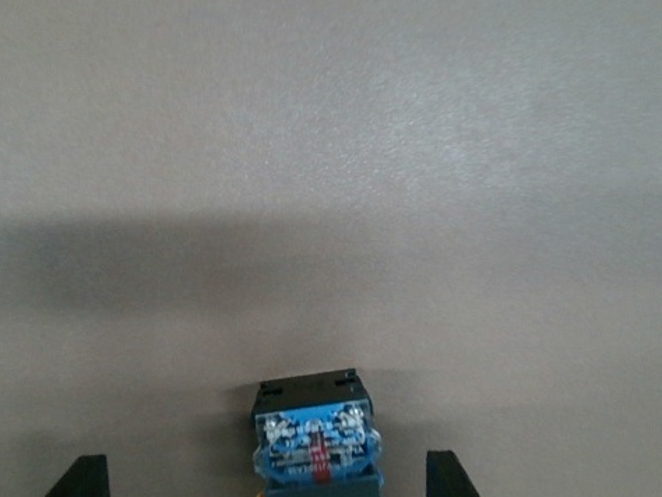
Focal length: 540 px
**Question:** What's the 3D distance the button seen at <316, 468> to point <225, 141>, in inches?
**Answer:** 3.8

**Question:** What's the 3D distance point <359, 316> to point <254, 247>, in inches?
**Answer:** 1.5

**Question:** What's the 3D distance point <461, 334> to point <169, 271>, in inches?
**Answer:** 3.7

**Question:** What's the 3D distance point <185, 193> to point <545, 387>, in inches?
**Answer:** 5.1

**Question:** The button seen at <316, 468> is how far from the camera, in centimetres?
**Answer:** 14.2

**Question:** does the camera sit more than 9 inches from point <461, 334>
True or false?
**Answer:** false

